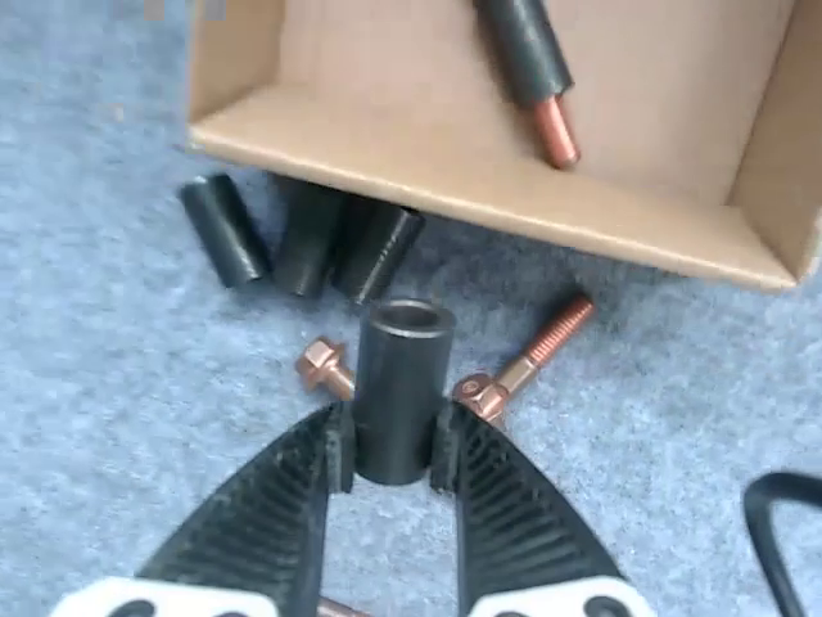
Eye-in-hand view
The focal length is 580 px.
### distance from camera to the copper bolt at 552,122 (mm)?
169 millimetres.

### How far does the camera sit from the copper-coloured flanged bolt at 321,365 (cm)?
19.6 centimetres.

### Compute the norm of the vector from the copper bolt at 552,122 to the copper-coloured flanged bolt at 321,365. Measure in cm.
10.7 centimetres.

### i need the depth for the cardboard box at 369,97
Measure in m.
0.184 metres.

